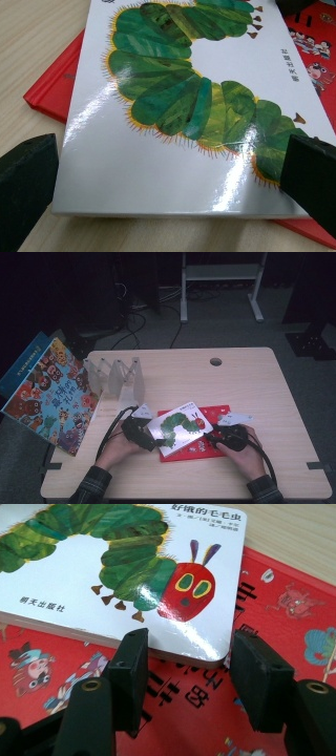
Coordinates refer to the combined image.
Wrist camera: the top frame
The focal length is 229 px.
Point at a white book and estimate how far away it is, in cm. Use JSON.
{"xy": [164, 152], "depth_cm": 9.7}
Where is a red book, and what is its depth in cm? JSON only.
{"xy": [54, 83], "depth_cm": 12.7}
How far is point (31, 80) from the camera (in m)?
0.14
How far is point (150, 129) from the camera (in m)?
0.10
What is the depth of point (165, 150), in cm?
9.8
